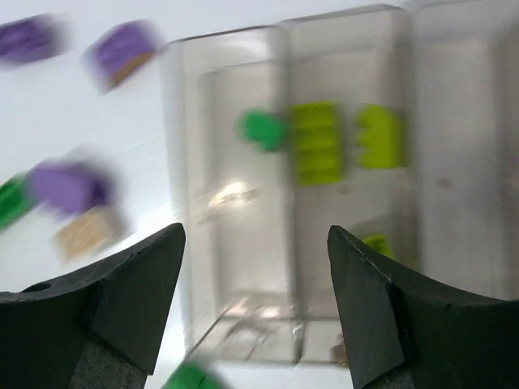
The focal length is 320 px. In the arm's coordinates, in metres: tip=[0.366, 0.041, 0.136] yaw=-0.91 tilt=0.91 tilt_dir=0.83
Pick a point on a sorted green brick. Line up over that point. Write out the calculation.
Sorted green brick: at (381, 138)
Where the gripper would land: (292, 216)
Gap right in the image ≈ 0.068 m
Gap up in the image ≈ 0.058 m
Image right, in the arm's axes = (cos(yaw), sin(yaw)) = (cos(-0.91), sin(-0.91)) = (0.614, -0.790)
Image up, in the arm's axes = (-sin(yaw), cos(yaw)) = (0.790, 0.614)
Move = gap right × image right + gap up × image up = 0.068 × (0.614, -0.790) + 0.058 × (0.790, 0.614) = (0.088, -0.018) m
Target = tip + move = (0.366, 0.041) + (0.088, -0.018) = (0.454, 0.023) m
Distance to move = √(0.088² + (-0.018)²) = 0.090 m
Already lined up (within 0.02 m)? 0.090 ≥ 0.02, so no
